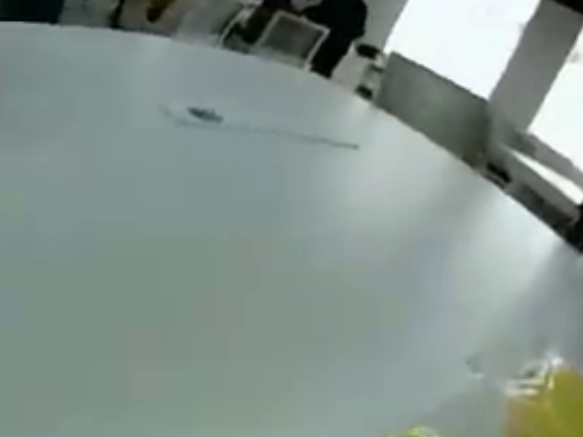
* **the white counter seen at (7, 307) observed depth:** 6.7 inches.
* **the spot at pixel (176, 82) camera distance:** 24.0 inches.
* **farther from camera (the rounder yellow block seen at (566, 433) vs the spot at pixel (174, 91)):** The spot at pixel (174, 91).
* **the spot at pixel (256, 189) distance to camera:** 14.7 inches.
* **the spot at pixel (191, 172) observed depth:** 14.1 inches.
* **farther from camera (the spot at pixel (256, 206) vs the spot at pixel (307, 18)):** The spot at pixel (307, 18).
